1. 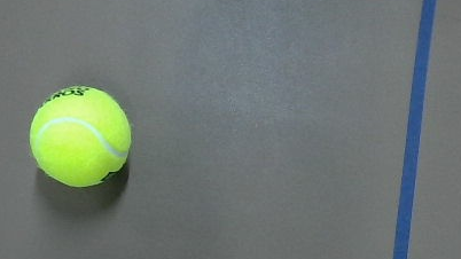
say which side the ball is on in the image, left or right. Left.
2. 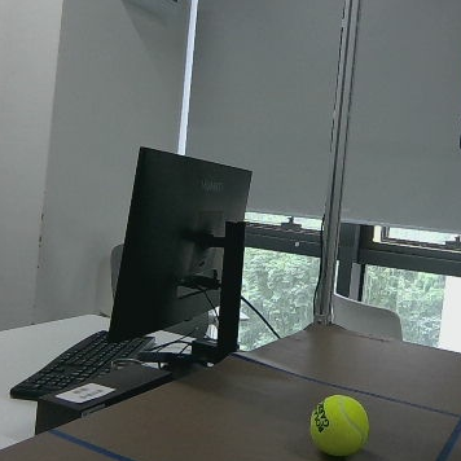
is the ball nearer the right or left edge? Right.
